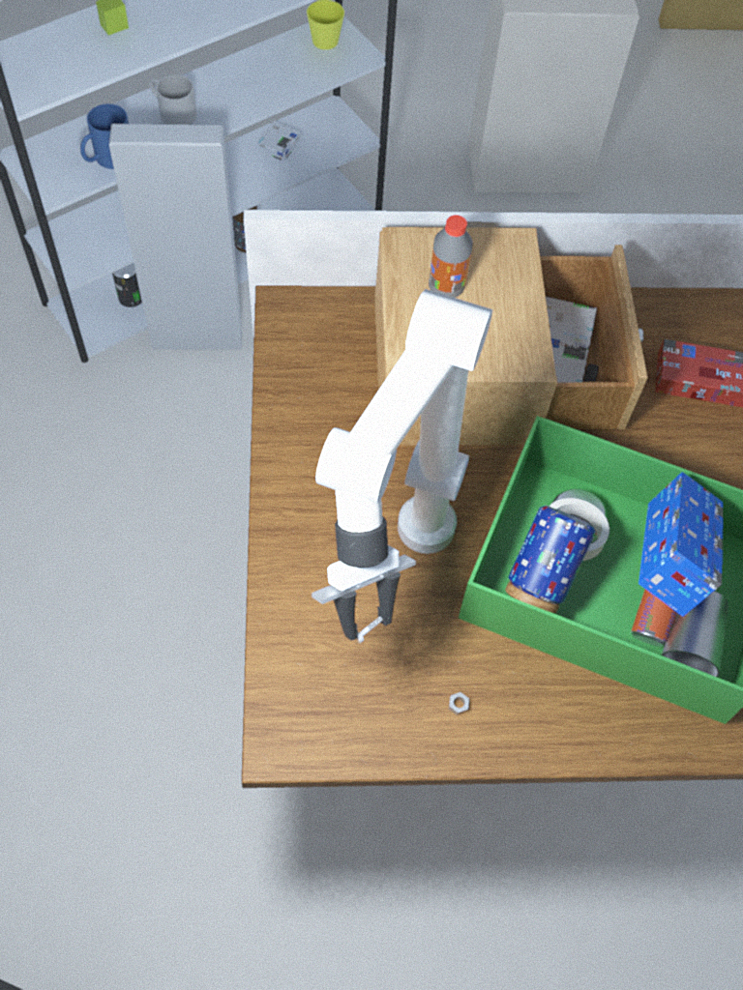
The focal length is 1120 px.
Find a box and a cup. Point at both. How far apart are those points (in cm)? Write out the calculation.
Box: pixel (682, 544), depth: about 143.9 cm
Cup: pixel (699, 635), depth: about 152.0 cm
Difference in the image plane: about 13.6 cm
Depth difference = 152.0 - 143.9 = 8.1 cm
Straight-line distance = sqrt(difference in the image plane^2 + depth difference^2) = sqrt(13.6^2 + 8.1^2) = 15.8 cm
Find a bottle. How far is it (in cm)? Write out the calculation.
Pixel: (451, 257)
Edge pixels: (433, 252), (469, 258)
Span in the image = sqrt((469 - 433)^2 + (258 - 252)^2) = 36 px
Physical span: about 5.4 cm
Distance = focal length * physical span / span in the image = 1120 * 5.4 / 36 = 168.0 cm
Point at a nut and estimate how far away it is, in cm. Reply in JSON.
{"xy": [460, 698], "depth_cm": 155.5}
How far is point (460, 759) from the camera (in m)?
1.521
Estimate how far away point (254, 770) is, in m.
1.501
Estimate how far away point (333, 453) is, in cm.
121.3
